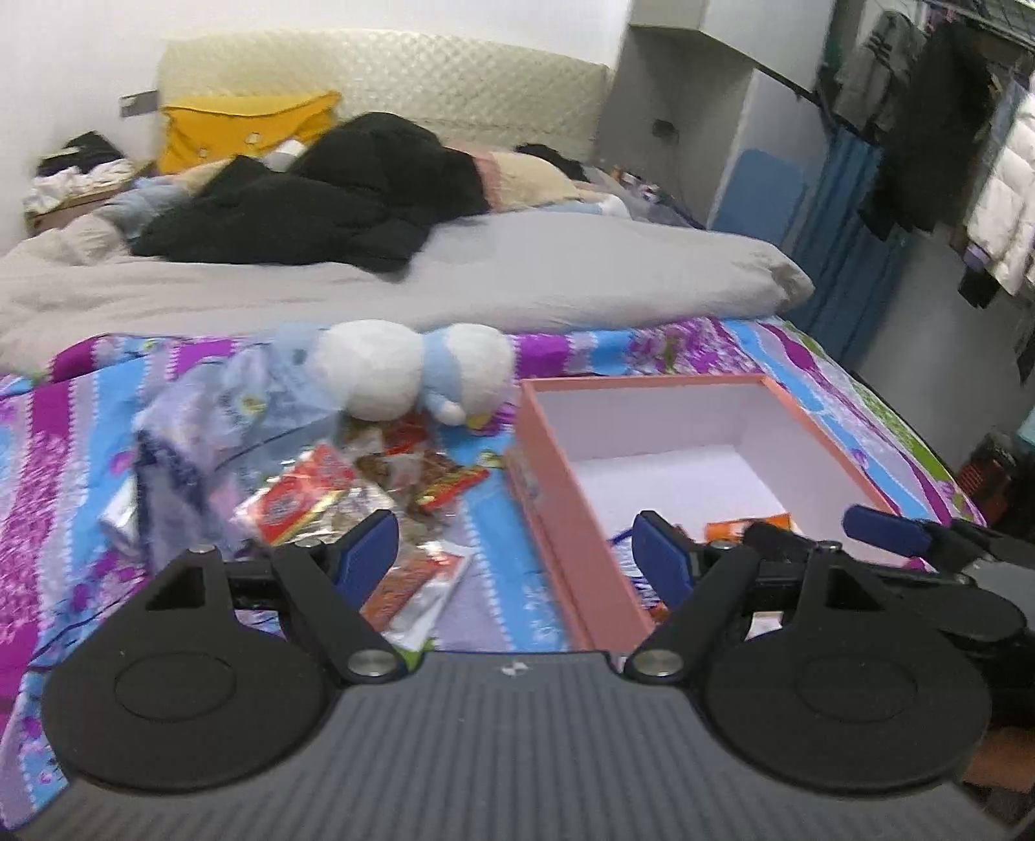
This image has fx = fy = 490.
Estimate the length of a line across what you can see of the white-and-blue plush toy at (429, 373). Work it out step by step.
Actual span ≈ 21.7 cm
Endpoints: (311, 369), (512, 376)
Span in the image = √((512 − 311)² + (376 − 369)²) = 201 px
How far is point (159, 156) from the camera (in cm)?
126.1
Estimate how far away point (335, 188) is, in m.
0.715
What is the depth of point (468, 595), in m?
0.388
